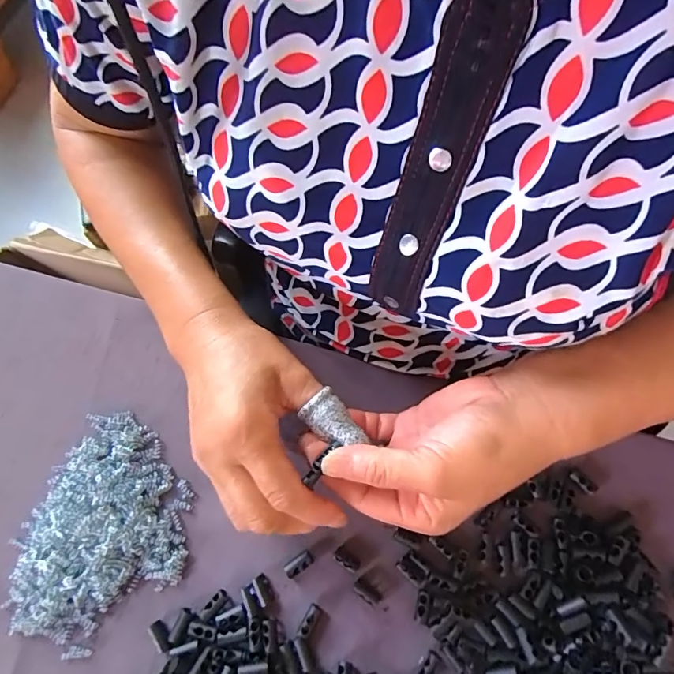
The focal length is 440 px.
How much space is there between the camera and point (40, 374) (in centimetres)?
34.8

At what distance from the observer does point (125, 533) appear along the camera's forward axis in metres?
0.29

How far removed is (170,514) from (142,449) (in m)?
0.05

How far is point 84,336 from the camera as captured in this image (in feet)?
1.17

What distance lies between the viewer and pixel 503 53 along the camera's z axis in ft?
0.52

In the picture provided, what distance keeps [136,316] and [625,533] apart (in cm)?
38.1

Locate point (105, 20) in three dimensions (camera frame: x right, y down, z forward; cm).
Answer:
(-12.4, -16.9, 23.5)

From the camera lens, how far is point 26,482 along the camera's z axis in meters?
0.32

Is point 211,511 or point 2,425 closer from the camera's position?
point 211,511

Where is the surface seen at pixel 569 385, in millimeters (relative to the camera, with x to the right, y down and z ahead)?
(126, 26, 238)

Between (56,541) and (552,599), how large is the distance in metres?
0.32

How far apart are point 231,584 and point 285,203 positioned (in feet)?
0.79

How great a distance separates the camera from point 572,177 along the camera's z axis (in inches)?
6.81

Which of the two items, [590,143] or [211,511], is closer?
[590,143]

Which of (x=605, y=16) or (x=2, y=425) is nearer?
(x=605, y=16)

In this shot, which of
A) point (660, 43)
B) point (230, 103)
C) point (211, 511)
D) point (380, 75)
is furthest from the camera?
point (211, 511)

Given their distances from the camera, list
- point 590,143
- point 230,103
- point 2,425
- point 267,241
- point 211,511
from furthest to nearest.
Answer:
point 2,425 → point 211,511 → point 267,241 → point 230,103 → point 590,143

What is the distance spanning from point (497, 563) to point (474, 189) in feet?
0.76

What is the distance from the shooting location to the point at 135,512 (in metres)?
0.29

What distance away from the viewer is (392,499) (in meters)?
0.24

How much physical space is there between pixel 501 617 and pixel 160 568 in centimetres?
21.8

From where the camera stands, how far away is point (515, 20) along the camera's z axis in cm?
15.2

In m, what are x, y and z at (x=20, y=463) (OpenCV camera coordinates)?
(-0.235, 0.094, 0.327)
